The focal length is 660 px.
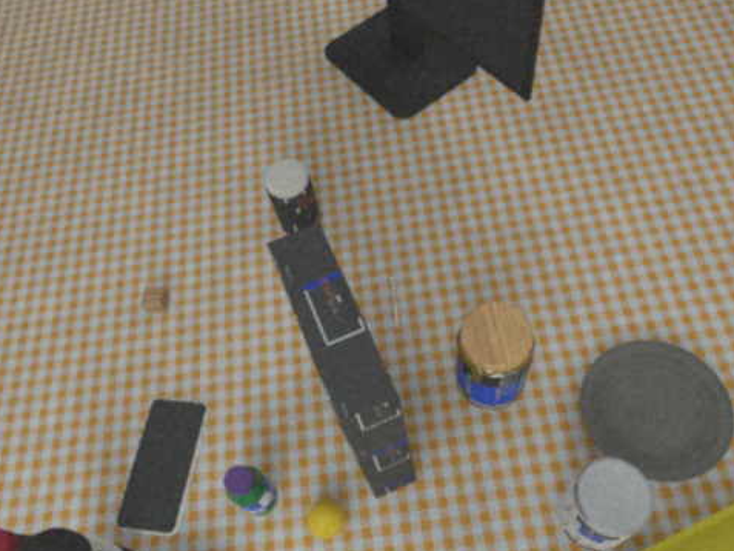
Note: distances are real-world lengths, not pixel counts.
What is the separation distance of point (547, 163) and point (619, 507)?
0.513 meters

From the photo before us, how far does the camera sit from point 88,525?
77.2 centimetres

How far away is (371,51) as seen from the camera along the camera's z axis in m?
1.100

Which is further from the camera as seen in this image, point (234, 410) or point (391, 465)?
point (234, 410)

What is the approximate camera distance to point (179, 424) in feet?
2.670

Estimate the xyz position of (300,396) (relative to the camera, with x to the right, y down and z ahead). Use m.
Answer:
(-0.083, 0.151, 0.823)

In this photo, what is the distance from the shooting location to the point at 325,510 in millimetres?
709

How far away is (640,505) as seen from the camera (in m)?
0.612

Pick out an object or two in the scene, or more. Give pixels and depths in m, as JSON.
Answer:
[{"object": "bottle", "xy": [250, 490], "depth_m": 0.688}, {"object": "phone", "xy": [163, 467], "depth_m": 0.788}, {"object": "can", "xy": [605, 504], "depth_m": 0.616}]

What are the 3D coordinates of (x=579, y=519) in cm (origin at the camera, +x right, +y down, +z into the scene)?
(20.5, 23.6, 62.9)

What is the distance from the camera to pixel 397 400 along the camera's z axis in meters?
0.513

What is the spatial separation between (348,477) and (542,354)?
28.0cm

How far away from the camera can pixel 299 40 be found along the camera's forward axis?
1147 millimetres

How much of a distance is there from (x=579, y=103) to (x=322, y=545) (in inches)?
28.64

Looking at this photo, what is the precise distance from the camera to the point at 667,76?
1015mm

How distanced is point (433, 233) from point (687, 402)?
0.383m
